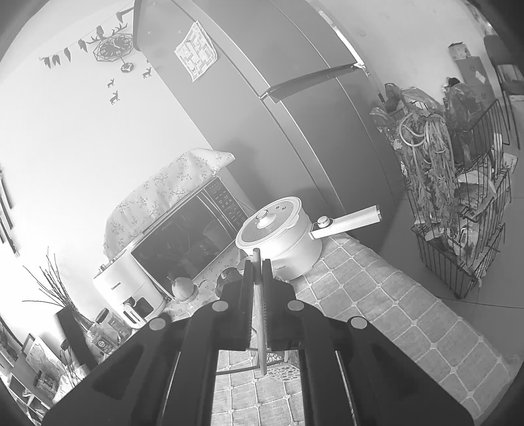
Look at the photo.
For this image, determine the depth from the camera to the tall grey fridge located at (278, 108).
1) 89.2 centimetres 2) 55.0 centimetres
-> 2
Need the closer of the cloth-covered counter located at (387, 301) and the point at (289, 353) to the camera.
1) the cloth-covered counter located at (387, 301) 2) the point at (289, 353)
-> 2
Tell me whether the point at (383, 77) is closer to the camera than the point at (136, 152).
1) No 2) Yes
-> 1
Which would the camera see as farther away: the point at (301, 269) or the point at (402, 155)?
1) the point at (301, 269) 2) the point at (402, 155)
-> 1
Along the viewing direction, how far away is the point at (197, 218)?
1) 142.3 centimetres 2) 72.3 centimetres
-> 2
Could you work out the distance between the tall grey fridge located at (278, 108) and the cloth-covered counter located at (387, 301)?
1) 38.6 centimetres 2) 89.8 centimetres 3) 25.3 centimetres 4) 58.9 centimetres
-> 4
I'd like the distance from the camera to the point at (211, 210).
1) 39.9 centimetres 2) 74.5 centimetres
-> 2
